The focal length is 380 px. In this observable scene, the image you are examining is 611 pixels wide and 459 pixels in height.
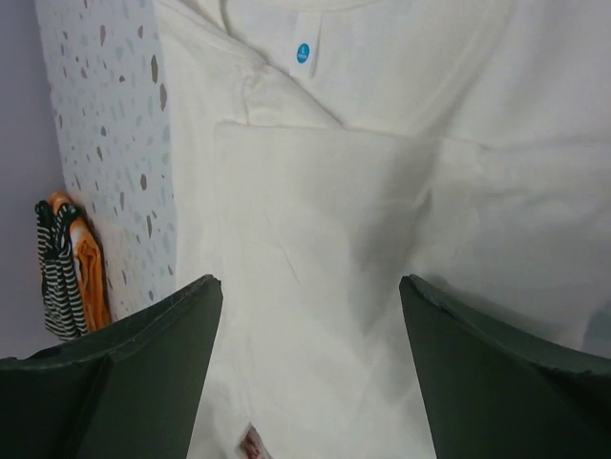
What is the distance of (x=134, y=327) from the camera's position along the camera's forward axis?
8.9 centimetres

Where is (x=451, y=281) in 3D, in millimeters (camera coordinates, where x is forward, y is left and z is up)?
(148, -54, -18)

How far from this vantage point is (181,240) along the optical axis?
324 mm

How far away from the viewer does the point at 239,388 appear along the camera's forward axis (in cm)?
30.3

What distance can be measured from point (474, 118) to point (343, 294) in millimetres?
105

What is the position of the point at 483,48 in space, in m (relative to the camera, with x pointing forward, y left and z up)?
(0.120, -0.055, 0.060)

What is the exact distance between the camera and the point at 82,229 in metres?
0.521

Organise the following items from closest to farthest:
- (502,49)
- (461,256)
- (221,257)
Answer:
(502,49) → (461,256) → (221,257)

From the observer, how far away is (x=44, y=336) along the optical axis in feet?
2.417

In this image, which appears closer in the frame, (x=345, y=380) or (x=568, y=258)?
(x=568, y=258)

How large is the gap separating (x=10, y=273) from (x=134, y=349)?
2.482ft

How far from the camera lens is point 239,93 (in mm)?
219

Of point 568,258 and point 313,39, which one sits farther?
point 313,39

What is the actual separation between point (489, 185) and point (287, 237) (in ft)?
0.385

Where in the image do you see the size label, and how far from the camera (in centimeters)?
[303, 52], 17.6 centimeters

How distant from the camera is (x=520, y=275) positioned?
12.8 centimetres

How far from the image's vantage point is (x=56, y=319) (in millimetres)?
626

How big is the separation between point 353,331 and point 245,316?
0.104 meters
